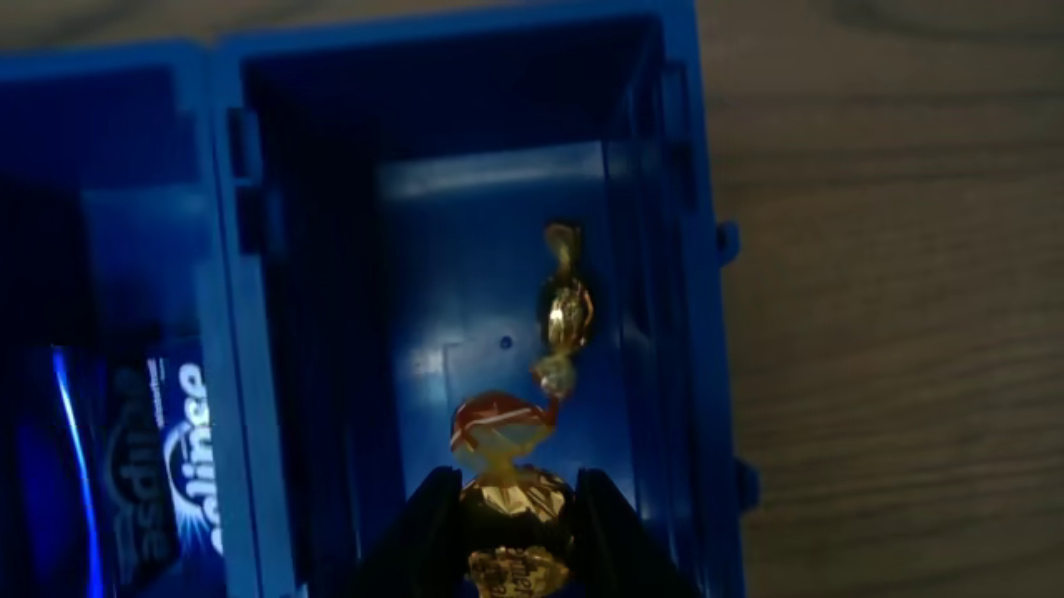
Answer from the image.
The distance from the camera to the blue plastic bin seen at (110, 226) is 7 in.
